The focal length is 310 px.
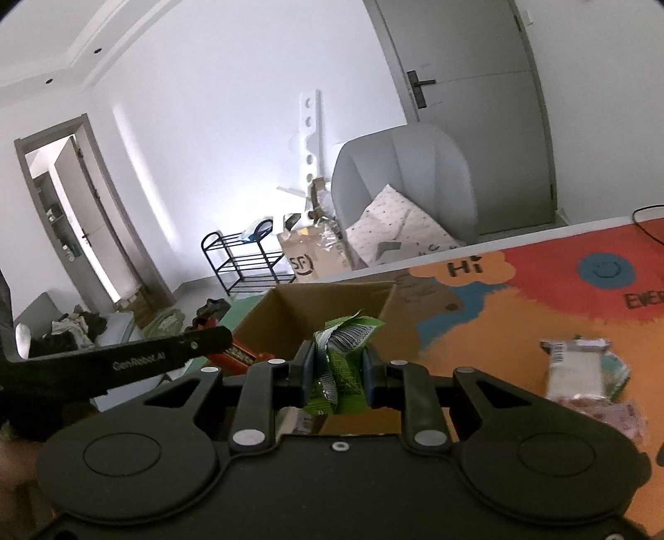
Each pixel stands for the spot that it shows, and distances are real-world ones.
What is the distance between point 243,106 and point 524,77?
5.798ft

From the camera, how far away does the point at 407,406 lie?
7.0 cm

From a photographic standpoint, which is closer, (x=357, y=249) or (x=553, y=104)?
(x=357, y=249)

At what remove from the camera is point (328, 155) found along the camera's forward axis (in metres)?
1.821

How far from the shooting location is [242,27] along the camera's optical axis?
1.450 metres

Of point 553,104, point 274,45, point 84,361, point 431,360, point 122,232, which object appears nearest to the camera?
point 84,361

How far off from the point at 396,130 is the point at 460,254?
0.710 meters

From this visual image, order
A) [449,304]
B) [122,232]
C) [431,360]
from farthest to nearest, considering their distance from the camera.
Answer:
[122,232] → [449,304] → [431,360]

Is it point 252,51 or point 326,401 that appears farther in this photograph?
point 252,51

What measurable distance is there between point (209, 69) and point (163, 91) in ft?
1.480

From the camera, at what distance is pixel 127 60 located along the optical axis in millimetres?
1609

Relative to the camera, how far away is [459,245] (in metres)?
0.927

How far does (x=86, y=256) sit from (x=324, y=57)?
10.178ft

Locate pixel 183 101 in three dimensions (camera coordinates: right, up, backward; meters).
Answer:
(-1.134, 1.256, -1.777)

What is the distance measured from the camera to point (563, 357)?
0.200m

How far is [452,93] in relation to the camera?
1.478 m

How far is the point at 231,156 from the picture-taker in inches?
76.79

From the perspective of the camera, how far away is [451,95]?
148.8 centimetres

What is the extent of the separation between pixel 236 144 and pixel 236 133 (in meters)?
0.083

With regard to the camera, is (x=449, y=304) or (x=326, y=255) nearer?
(x=449, y=304)

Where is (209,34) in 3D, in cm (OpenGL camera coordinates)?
(-89.1, 163.3, -148.9)

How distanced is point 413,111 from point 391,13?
0.636m

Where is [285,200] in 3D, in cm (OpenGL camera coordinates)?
(-33.4, 45.3, -182.0)
